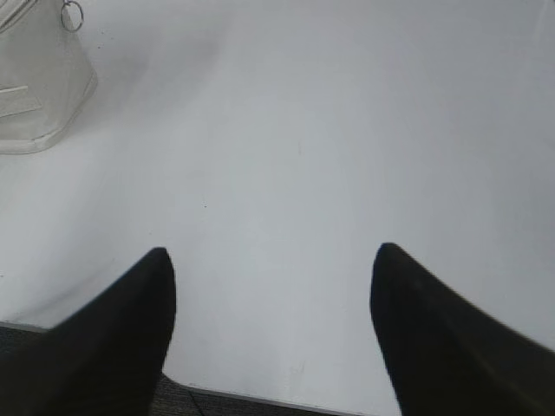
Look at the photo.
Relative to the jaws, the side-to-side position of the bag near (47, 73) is 0.21 meters left.
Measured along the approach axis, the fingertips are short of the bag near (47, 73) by 0.33 meters.
